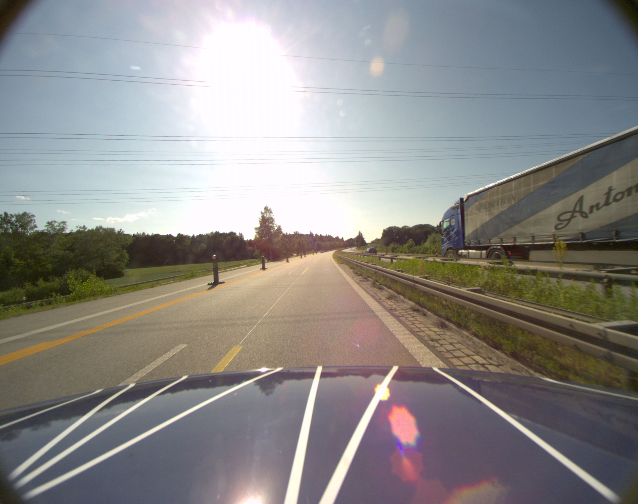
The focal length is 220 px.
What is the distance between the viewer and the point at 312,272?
17111 mm

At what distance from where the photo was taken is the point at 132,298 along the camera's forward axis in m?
9.17

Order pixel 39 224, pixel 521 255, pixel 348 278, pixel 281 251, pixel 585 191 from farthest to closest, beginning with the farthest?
pixel 39 224, pixel 281 251, pixel 348 278, pixel 521 255, pixel 585 191

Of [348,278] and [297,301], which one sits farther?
[348,278]

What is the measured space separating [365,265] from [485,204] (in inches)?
268

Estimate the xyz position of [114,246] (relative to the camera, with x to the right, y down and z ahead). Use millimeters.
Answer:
(-66920, -2700, 72716)

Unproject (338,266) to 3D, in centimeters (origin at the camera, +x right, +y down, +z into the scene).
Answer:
(185, 122, 2241)

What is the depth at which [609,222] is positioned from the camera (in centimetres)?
616

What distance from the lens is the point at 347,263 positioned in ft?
73.8

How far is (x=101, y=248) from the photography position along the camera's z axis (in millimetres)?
70188

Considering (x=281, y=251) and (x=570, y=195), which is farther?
(x=281, y=251)

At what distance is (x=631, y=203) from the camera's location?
574 cm

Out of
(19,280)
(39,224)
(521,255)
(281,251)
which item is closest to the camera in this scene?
(521,255)

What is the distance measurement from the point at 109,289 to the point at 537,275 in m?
17.6

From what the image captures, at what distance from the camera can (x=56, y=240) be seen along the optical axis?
72.8 metres

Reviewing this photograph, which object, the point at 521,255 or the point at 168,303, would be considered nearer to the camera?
the point at 168,303

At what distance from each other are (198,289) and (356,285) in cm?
742

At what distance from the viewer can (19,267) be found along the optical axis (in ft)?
224

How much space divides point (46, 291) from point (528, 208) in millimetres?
41097

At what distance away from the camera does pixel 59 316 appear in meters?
6.70

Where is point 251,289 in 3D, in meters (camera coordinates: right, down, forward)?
(-3.17, 1.61, 10.39)

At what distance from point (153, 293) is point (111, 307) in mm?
2688

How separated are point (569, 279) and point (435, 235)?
4692 centimetres
